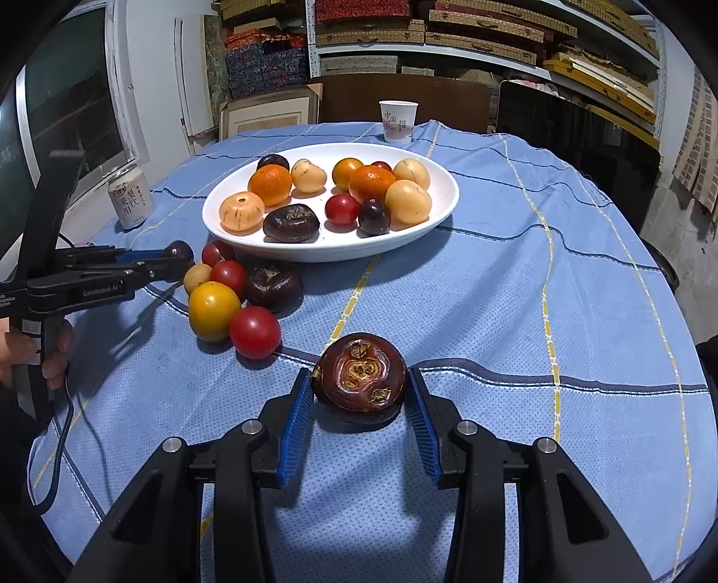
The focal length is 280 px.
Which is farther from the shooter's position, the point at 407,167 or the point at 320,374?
the point at 407,167

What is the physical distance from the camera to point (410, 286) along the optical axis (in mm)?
198

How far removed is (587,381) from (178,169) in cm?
69.3

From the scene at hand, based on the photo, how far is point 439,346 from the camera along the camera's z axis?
16.1 cm

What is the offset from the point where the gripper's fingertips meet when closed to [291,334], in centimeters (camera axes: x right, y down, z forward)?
(-4.5, -1.8, 4.3)

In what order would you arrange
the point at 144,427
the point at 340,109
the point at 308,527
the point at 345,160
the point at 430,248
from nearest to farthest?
1. the point at 308,527
2. the point at 144,427
3. the point at 430,248
4. the point at 345,160
5. the point at 340,109

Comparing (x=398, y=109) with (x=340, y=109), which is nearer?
(x=398, y=109)

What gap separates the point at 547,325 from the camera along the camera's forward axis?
0.549 feet

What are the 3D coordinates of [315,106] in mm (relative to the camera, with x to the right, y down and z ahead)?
(-224, -997, 1102)

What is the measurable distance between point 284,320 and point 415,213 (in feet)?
0.437

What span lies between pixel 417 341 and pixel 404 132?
17.64 inches

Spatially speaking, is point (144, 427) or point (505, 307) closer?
point (144, 427)

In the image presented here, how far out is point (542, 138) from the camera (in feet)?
7.316

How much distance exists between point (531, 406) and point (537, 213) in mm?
232

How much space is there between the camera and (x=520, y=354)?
15.3 centimetres

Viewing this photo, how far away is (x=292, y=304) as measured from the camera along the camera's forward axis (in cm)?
18.4

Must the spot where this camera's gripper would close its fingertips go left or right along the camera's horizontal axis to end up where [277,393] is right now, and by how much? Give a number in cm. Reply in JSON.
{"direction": "left", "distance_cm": 4.7}

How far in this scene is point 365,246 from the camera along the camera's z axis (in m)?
0.176

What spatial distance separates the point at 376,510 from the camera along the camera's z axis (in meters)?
0.099

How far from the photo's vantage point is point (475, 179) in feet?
1.123

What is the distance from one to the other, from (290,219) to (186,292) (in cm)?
10.9

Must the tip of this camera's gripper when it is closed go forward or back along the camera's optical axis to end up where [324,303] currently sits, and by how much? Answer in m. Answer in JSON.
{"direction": "forward", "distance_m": 0.059}

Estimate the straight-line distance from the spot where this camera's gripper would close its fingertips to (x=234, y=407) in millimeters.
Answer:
75

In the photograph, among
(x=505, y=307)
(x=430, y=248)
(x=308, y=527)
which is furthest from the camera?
(x=430, y=248)

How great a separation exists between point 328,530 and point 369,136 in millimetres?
608

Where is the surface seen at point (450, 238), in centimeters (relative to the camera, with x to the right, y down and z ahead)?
(8.2, -6.1, 23.8)

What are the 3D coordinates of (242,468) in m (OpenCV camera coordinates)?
(-0.031, 0.042, 0.058)
